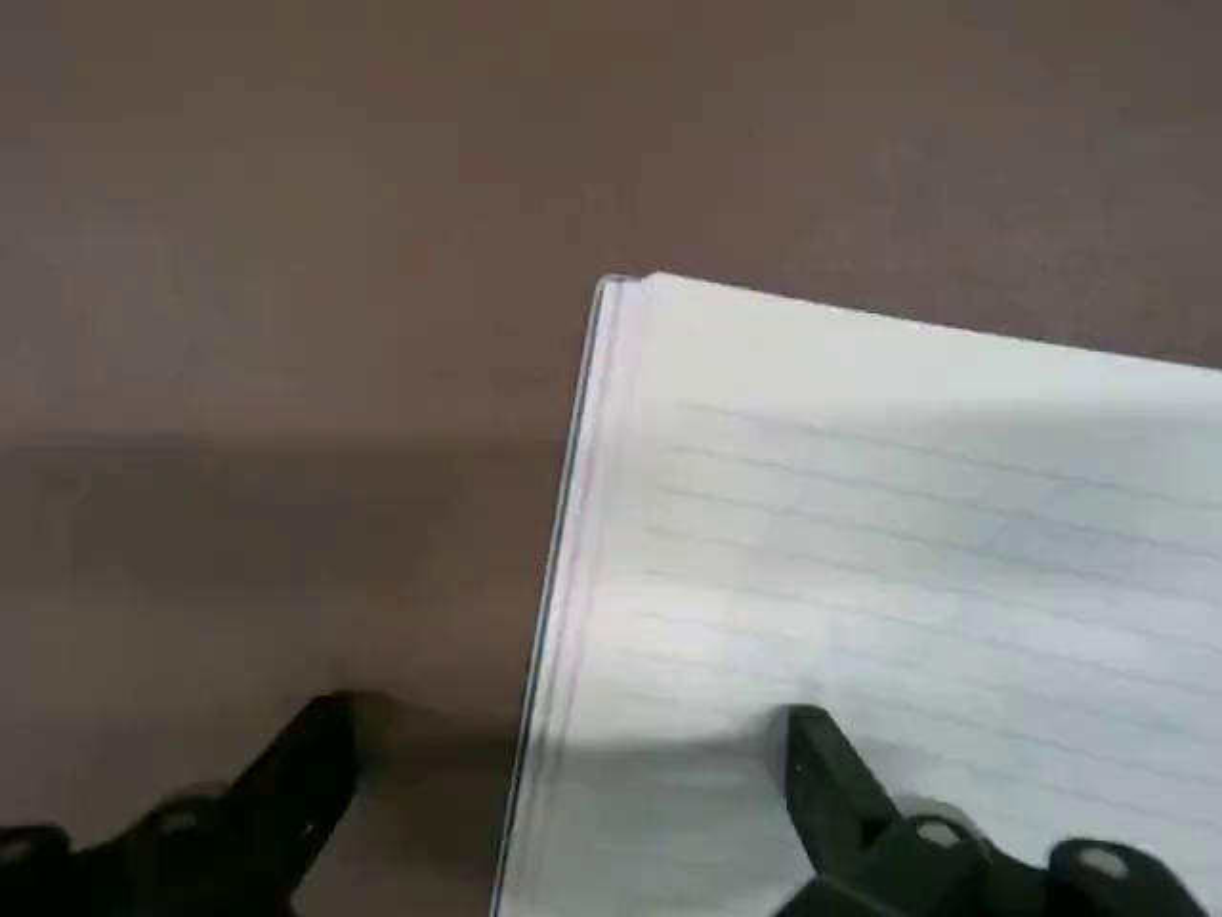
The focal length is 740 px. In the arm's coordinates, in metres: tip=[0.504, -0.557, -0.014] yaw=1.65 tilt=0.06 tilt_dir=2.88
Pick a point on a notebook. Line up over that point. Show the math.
Notebook: at (944, 535)
Going straight down, the gripper lands at: (575, 709)
Error right in the picture ≈ 0.068 m
Error up in the picture ≈ 0.040 m
Picture right, in the arm's axes = (cos(yaw), sin(yaw)) = (cos(1.65), sin(1.65)) = (-0.079, 0.997)
Picture up, in the arm's axes = (-sin(yaw), cos(yaw)) = (-0.997, -0.079)
Move = error right × picture right + error up × picture up = 0.068 × (-0.079, 0.997) + 0.040 × (-0.997, -0.079) = (-0.045, 0.065) m
Goal = tip + move = (0.504, -0.557) + (-0.045, 0.065) = (0.459, -0.492) m
Distance to move = √((-0.045)² + 0.065²) = 0.079 m
Lined up before moving (within 0.02 m)? 0.079 ≥ 0.02, so no
